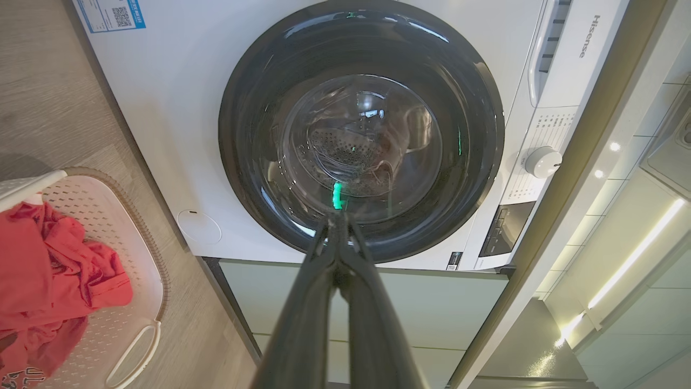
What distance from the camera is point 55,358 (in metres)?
0.351

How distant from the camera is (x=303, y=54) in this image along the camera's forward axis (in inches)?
14.77

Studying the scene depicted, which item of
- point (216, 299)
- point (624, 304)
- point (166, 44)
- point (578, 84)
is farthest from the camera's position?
point (624, 304)

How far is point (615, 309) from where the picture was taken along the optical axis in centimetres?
100.1

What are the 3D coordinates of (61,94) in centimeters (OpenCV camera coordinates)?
(-45.8, -14.9, 40.4)

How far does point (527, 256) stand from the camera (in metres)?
0.585

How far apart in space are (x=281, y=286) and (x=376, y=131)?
53.6cm

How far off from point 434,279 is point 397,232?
0.747ft

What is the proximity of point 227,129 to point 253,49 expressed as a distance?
0.446 ft

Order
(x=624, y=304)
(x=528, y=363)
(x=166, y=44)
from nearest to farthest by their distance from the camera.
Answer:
(x=166, y=44) < (x=624, y=304) < (x=528, y=363)

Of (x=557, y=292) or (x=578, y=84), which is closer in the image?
(x=578, y=84)

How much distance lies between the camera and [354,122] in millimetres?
461

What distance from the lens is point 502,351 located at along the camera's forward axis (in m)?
1.223

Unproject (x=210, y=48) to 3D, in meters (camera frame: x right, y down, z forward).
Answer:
(-0.205, -0.211, 0.400)

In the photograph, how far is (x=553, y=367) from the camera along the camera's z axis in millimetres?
1165

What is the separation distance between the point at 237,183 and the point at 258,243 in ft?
0.670

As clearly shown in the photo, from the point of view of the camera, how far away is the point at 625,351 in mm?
1133

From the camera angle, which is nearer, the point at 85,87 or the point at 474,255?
the point at 85,87

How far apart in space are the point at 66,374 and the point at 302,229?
1.339ft

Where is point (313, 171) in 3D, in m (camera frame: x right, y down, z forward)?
(-0.060, -0.030, 0.522)

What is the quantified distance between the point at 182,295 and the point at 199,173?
0.397 metres

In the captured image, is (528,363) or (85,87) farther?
(528,363)

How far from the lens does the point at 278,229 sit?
547mm
